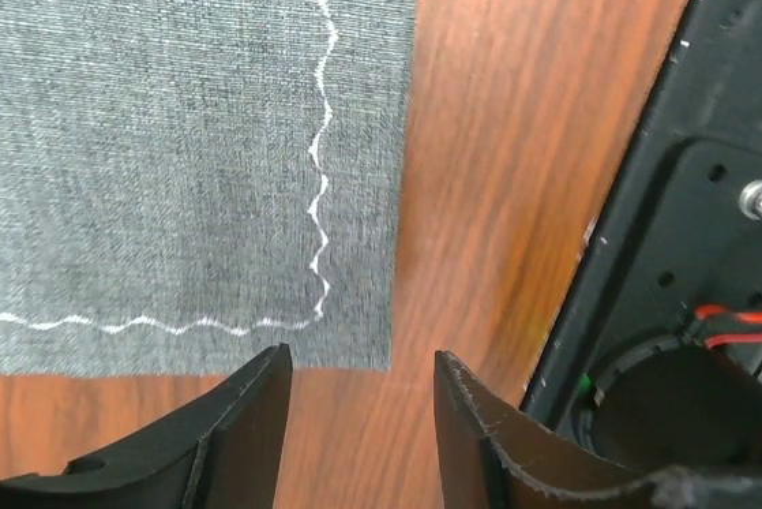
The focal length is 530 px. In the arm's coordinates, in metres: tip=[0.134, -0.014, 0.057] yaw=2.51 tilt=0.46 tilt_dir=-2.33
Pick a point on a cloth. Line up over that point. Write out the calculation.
Cloth: at (177, 112)
Spot straight below the gripper: (357, 287)
Error right in the picture ≈ -0.055 m
Error up in the picture ≈ 0.062 m
Picture right, in the arm's axes = (cos(yaw), sin(yaw)) = (cos(2.51), sin(2.51)) = (-0.807, 0.590)
Picture up, in the arm's axes = (-sin(yaw), cos(yaw)) = (-0.590, -0.807)
Move = error right * picture right + error up * picture up = -0.055 * (-0.807, 0.590) + 0.062 * (-0.590, -0.807) = (0.008, -0.082) m
Target = tip + move = (0.134, -0.014) + (0.008, -0.082) = (0.142, -0.096) m
Length of the move = sqrt(0.008^2 + (-0.082)^2) = 0.082 m
Lined up already (within 0.02 m)? 0.082 >= 0.02, so no
